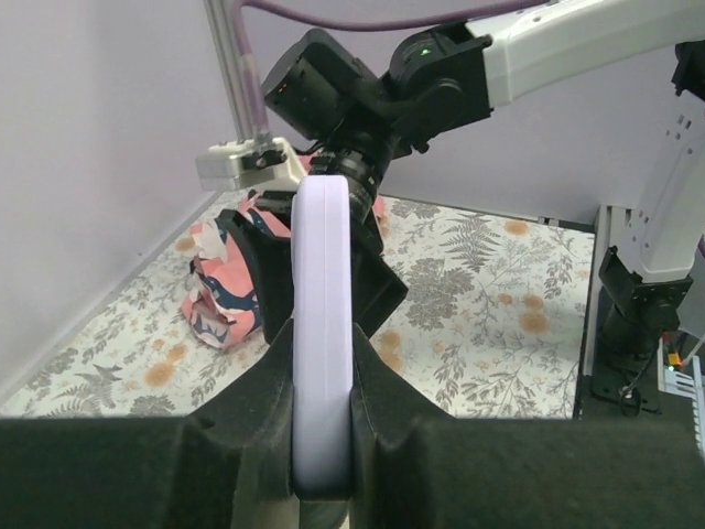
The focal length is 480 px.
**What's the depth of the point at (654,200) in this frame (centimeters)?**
48.0 cm, roughly.

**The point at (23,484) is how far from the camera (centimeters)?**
Estimated at 3.1 cm.

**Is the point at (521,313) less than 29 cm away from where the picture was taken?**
No

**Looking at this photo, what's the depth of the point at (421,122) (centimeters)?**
The depth is 35.4 cm.

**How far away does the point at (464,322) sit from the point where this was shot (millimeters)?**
It's 686 mm away.

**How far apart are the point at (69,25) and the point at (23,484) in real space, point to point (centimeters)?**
79.9 cm or so.

